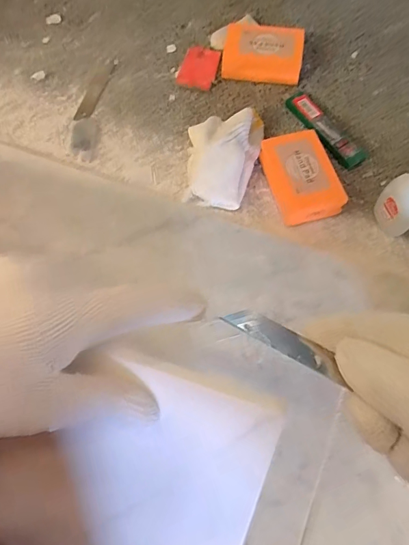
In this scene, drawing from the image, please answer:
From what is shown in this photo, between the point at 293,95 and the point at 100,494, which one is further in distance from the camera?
the point at 293,95

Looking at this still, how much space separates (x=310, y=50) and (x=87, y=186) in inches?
12.85

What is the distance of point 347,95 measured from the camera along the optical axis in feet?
1.576

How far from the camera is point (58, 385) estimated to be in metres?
0.195

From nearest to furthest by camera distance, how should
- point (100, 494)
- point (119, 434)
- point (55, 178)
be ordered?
point (119, 434), point (100, 494), point (55, 178)

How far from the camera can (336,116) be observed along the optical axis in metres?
0.466

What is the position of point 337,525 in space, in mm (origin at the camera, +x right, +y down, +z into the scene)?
(102, 195, 309)

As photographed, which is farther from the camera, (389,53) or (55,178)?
(389,53)

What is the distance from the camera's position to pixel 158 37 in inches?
20.53

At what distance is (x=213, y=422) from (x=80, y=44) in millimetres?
517

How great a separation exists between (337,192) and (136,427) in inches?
11.33

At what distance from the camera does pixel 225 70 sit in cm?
48.1

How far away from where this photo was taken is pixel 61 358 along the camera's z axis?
0.639 feet

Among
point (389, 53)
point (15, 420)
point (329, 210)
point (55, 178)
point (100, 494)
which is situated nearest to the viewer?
point (15, 420)

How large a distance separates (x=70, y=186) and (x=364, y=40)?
410 mm

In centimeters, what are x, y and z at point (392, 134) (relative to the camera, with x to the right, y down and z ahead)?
(21.3, -15.7, 45.7)

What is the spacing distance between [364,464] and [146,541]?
17.7cm

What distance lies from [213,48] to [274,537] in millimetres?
530

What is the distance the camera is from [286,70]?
47.8cm

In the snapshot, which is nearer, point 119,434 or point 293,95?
point 119,434

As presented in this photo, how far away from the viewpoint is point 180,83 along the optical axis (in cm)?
48.8

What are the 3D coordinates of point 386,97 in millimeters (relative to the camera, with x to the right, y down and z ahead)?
(215, -207, 476)

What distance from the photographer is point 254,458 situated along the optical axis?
0.213m
